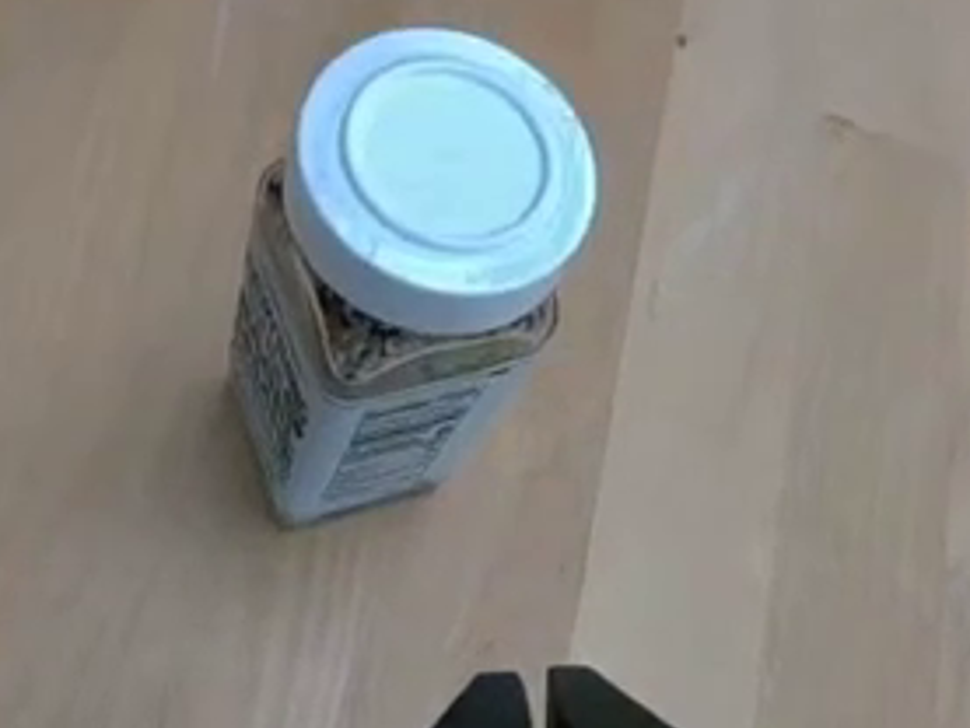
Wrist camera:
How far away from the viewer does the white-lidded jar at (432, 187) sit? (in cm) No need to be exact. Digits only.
16
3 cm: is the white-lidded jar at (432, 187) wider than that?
Yes.
